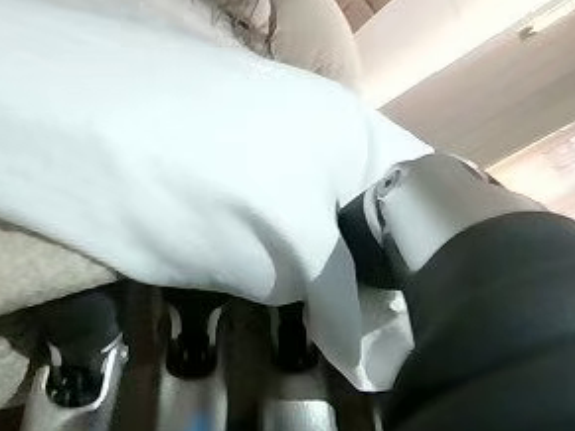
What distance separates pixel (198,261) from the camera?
~97 mm.
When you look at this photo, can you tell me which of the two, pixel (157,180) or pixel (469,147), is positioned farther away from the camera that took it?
Pixel (469,147).
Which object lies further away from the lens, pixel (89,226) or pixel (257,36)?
Pixel (257,36).
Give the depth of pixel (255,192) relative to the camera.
~97 mm.
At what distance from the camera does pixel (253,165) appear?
~99 mm.
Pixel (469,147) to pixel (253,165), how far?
~3429 mm.
